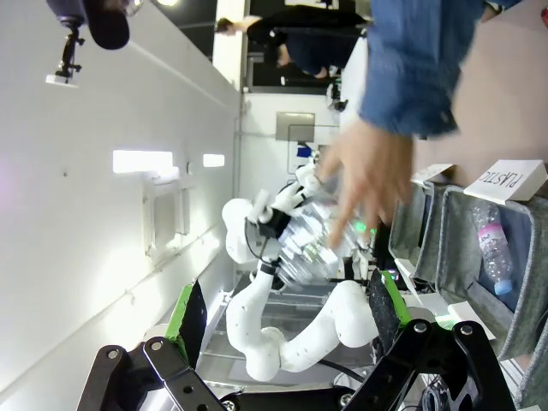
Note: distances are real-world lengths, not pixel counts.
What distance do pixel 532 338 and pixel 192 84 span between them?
3.983m

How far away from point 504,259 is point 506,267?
1.4cm

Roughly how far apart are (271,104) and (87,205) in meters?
4.279

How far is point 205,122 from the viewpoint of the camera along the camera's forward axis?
4100mm

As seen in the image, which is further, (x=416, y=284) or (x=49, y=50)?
(x=49, y=50)

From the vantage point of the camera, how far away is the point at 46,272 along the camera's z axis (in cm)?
142.5

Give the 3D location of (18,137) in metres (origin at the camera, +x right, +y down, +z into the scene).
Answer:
(-1.369, -0.388, 1.193)

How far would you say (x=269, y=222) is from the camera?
0.742 metres

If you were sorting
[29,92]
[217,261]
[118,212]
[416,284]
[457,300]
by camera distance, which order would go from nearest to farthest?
1. [457,300]
2. [416,284]
3. [29,92]
4. [118,212]
5. [217,261]

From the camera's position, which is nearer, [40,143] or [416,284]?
[416,284]

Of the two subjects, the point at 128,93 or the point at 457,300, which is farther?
the point at 128,93

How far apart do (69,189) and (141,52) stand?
4.782ft

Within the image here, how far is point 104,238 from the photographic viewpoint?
2022 mm

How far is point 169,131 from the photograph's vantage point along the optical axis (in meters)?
3.060

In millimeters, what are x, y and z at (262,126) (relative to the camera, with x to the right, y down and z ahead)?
(-288, -1539, 5504)

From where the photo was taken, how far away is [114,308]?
205.2 cm

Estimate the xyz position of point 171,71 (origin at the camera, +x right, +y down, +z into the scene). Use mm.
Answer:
(-1143, -1497, 2977)

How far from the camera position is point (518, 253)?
39.2cm

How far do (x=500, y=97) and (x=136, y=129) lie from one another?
262.0cm

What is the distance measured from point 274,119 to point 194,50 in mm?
2208

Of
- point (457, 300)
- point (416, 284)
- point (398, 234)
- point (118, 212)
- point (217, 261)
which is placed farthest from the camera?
point (217, 261)

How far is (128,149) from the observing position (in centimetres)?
232.5

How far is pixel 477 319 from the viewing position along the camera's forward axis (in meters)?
0.417
